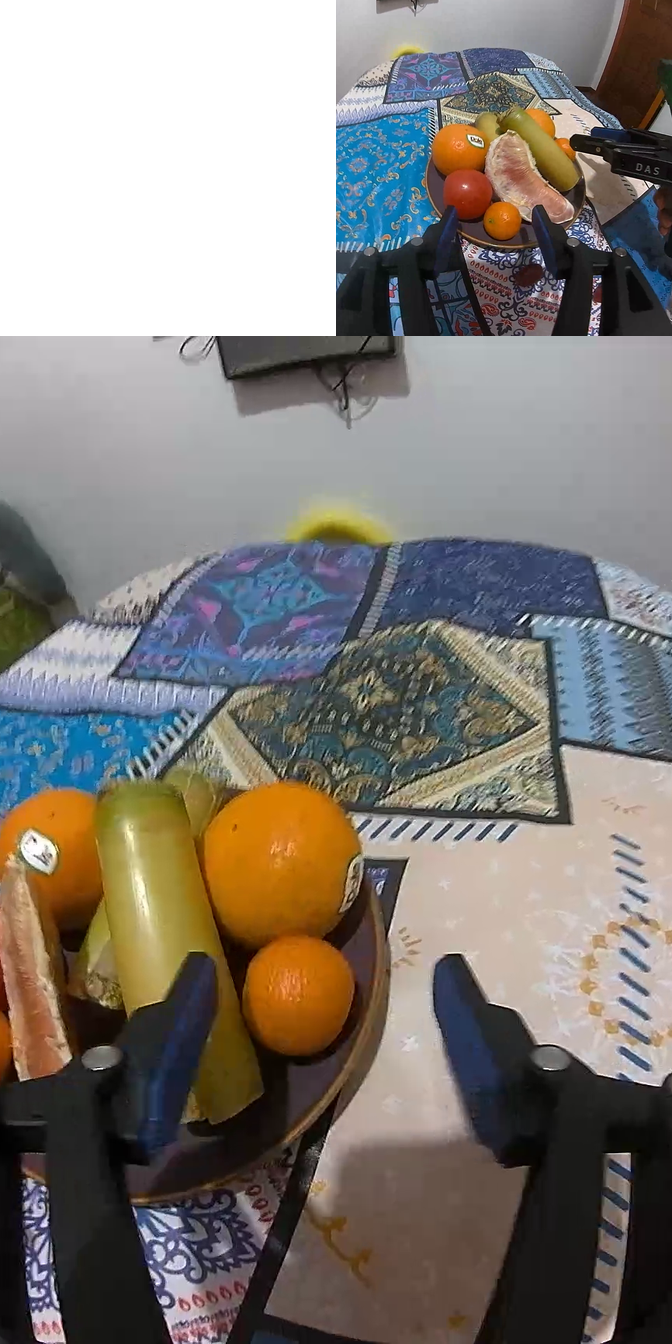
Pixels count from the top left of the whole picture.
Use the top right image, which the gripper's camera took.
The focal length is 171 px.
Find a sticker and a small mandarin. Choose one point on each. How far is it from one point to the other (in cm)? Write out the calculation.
Sticker: at (475, 141), depth ≈ 17.1 cm
Small mandarin: at (501, 221), depth ≈ 13.4 cm
Difference in the image plane ≈ 7.4 cm
Depth difference = 17.1 - 13.4 = 3.7 cm
Total distance = sqrt(difference in the image plane^2 + depth difference^2) = sqrt(7.4^2 + 3.7^2) = 8.3 cm
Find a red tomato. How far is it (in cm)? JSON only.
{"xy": [467, 193], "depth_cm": 14.0}
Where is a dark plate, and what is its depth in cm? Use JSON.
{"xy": [473, 235], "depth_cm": 14.3}
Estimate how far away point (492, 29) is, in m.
0.96
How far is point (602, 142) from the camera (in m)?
0.14
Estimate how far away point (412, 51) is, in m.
0.86
